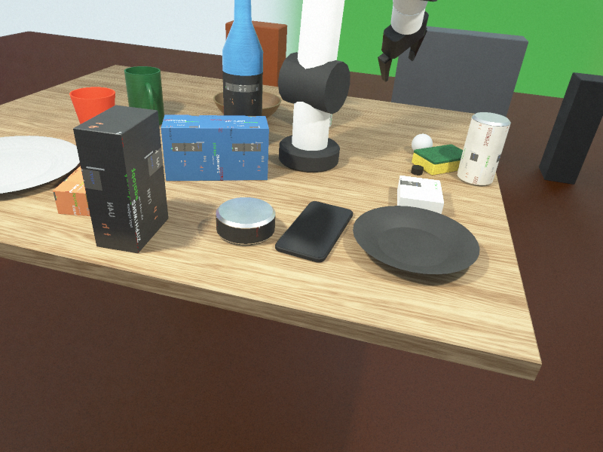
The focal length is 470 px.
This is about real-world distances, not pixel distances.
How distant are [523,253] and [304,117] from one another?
65.72 inches

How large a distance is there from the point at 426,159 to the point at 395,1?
1.055ft

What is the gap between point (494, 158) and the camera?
83.6 centimetres

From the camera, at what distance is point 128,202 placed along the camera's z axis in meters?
0.58

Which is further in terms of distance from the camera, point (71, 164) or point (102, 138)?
point (71, 164)

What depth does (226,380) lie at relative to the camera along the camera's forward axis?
141.8 cm

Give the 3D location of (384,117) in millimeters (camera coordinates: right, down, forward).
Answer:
(209, -276, 1182)

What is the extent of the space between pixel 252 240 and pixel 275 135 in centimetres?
43.8

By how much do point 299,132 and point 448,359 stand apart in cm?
49.4

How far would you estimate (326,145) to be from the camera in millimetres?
888

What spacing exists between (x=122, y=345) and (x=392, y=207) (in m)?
1.14

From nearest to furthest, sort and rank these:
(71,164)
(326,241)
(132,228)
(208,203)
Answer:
(132,228) < (326,241) < (208,203) < (71,164)

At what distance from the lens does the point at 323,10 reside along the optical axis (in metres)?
0.75

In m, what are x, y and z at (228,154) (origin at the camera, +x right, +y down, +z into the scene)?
(-0.124, -0.121, 0.795)

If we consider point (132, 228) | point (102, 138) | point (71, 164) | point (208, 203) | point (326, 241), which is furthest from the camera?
point (71, 164)

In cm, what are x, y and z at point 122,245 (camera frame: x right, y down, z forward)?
(-23.7, 2.5, 61.7)

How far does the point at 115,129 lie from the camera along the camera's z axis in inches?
21.48

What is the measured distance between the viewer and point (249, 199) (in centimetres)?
69.5

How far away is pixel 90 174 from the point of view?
56.9cm

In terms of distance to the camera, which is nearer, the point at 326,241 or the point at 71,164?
the point at 326,241

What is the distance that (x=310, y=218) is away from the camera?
0.71 meters

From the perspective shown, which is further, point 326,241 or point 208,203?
point 208,203

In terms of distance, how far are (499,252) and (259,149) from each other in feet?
1.36
